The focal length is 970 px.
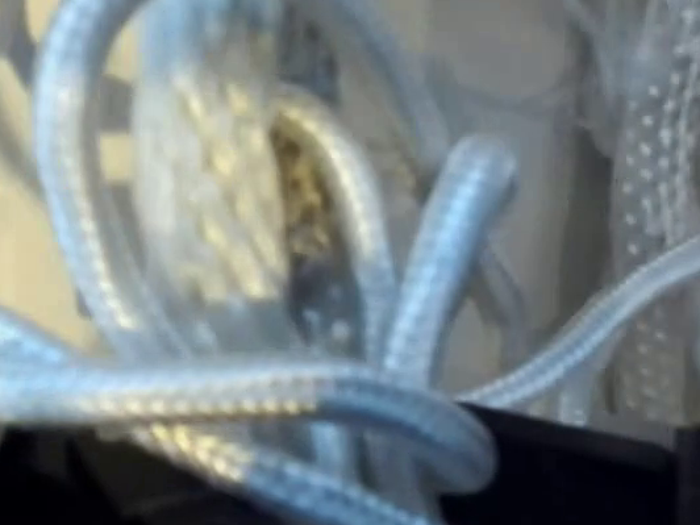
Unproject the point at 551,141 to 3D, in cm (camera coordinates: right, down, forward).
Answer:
(4.2, -2.6, 21.8)

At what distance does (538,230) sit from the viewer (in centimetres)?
22.4

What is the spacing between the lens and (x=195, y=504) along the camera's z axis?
101 millimetres

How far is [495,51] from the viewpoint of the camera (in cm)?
21.1

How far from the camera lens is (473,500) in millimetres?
128

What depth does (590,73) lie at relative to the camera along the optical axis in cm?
21.2

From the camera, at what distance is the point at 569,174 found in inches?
8.70

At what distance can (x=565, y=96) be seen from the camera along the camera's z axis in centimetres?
21.6

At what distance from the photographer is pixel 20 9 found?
0.653 ft

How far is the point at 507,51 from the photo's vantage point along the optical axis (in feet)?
0.693
